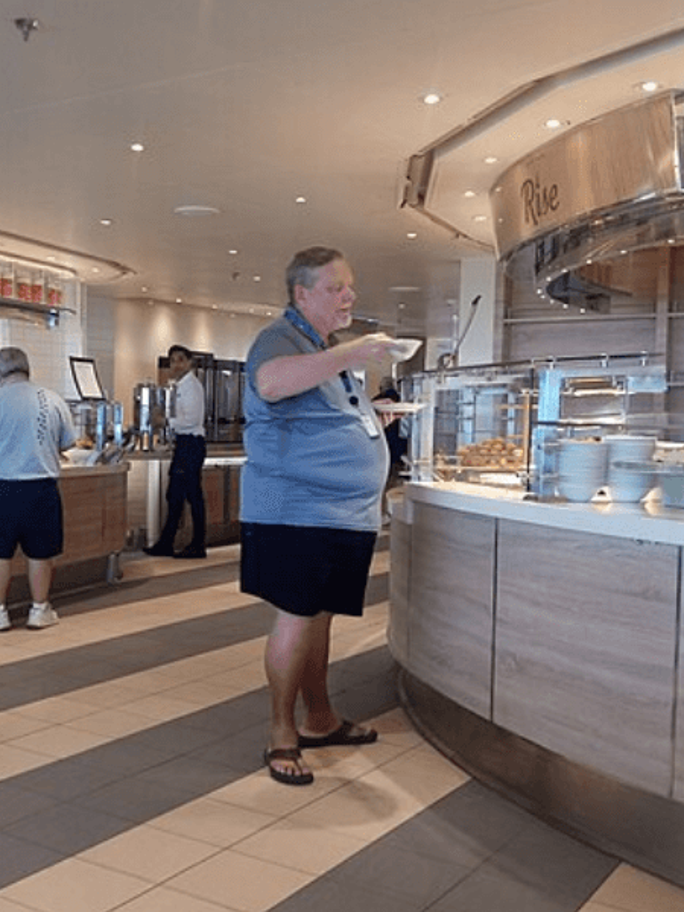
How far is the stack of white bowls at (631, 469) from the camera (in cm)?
325.8
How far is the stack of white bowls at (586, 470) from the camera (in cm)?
331.6
